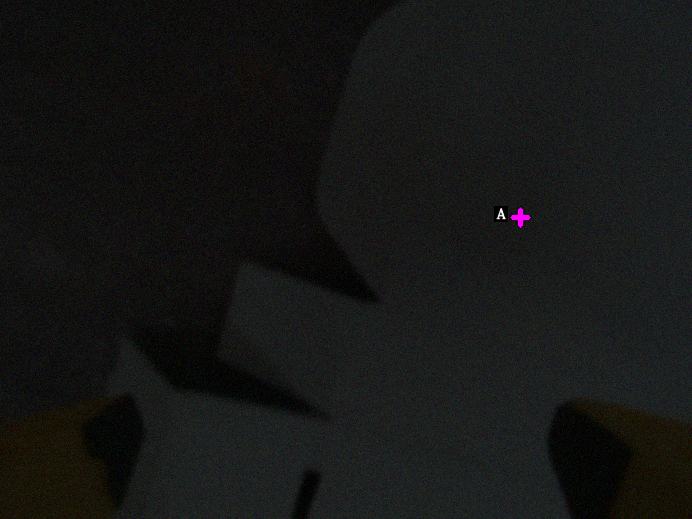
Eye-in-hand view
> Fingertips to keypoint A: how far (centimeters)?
9.6cm
